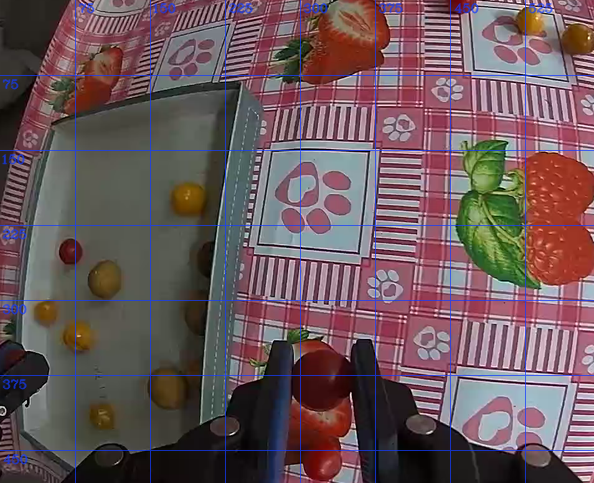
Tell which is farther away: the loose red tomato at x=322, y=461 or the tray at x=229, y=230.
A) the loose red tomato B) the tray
B
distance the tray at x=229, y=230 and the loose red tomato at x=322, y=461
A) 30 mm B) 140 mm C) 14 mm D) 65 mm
B
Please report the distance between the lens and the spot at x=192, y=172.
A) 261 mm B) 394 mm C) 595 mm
A
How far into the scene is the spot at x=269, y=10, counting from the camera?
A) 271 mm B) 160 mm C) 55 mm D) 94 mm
A
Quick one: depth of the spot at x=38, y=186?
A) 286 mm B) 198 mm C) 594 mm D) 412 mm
A
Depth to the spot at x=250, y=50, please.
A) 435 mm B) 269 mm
B
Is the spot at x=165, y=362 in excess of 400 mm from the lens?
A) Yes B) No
B
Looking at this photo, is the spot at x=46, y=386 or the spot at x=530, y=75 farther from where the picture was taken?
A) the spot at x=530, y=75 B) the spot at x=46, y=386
B
